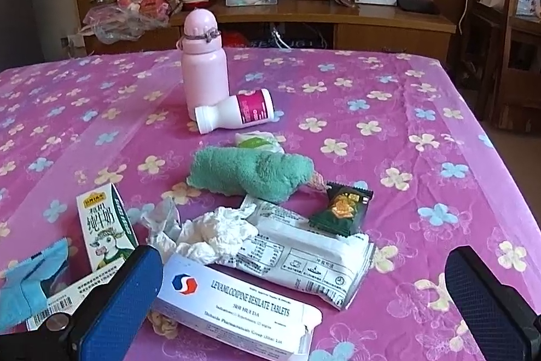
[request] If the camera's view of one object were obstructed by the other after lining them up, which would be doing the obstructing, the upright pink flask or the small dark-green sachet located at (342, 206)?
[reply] The small dark-green sachet.
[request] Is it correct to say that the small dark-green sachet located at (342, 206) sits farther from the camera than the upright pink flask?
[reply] No.
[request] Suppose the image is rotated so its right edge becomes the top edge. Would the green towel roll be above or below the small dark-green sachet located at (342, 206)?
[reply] Below.
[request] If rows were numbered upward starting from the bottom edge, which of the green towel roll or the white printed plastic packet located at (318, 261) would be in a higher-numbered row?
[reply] The green towel roll.
